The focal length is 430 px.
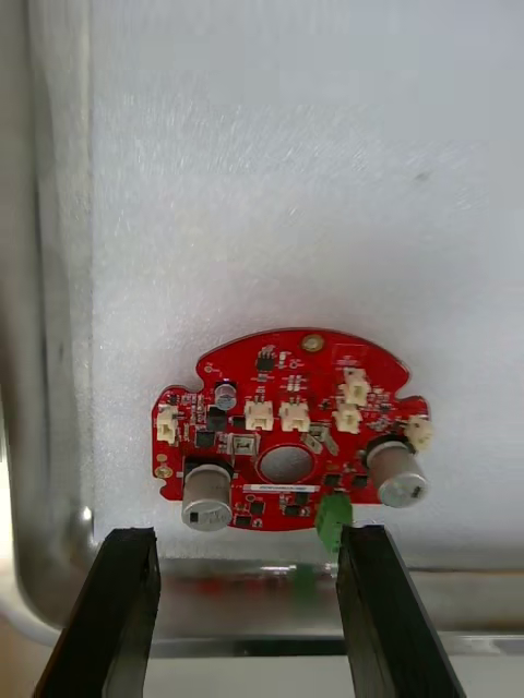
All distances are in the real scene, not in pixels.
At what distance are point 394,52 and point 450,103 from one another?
0.022 m

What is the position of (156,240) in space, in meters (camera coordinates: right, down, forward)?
(-0.028, -0.029, 0.126)

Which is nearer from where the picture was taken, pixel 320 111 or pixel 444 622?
pixel 320 111

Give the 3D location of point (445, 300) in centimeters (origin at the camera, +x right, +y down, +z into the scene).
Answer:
(6.4, -1.3, 14.2)

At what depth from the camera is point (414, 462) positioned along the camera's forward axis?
0.450ft

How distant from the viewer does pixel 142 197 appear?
0.400 ft

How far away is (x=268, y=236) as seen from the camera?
0.424 feet

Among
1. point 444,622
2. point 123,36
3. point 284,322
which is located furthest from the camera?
point 444,622

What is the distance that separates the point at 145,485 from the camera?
0.506ft

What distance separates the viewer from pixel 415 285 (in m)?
0.139

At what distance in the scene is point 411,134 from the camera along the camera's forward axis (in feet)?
0.405

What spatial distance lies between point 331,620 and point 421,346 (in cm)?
10.7

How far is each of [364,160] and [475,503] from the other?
0.141 metres

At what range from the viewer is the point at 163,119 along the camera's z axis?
0.380ft

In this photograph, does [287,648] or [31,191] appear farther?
[287,648]

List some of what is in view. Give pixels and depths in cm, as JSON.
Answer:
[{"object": "round red circuit board", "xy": [289, 436], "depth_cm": 14.1}]

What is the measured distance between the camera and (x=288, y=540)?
0.561 feet
